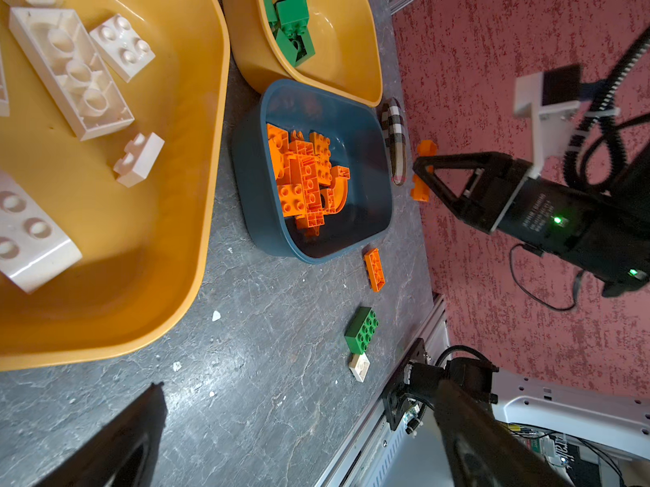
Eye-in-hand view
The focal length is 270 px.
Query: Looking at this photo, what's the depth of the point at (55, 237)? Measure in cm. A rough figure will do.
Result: 14cm
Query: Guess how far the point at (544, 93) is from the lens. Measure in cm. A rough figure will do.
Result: 26cm
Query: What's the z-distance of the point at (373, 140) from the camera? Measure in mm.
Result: 412mm
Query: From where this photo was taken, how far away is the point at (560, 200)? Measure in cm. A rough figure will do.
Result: 26cm
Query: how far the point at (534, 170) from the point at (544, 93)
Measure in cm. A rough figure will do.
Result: 6cm
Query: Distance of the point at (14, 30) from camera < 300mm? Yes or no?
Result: yes
